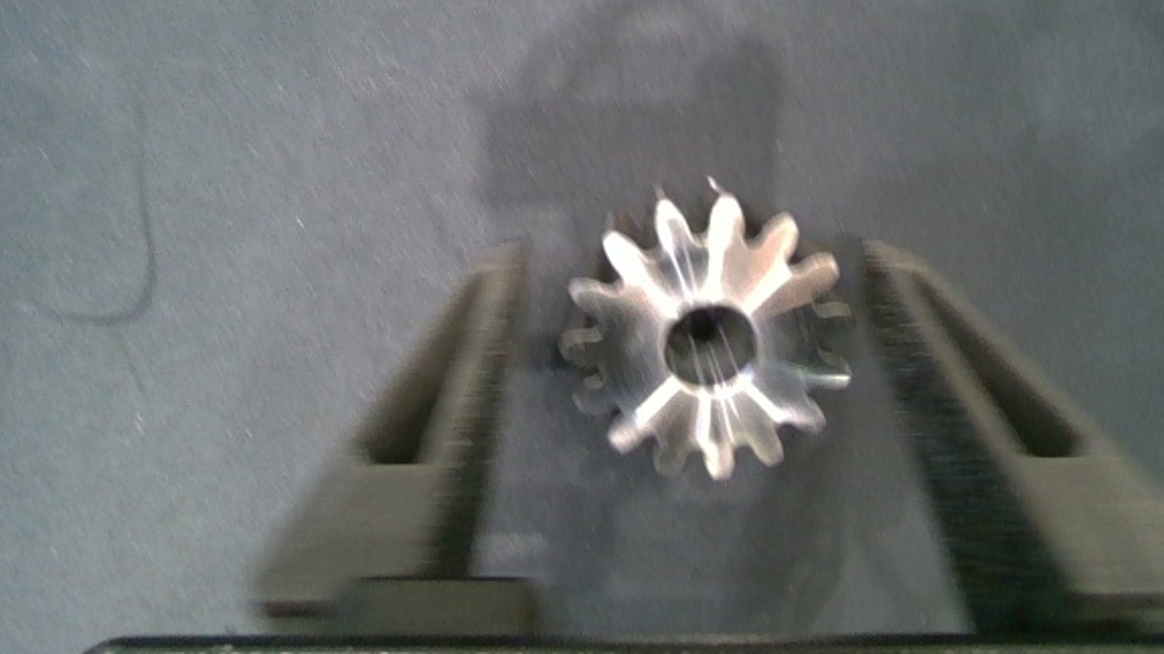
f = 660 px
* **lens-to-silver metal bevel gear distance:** 126 mm
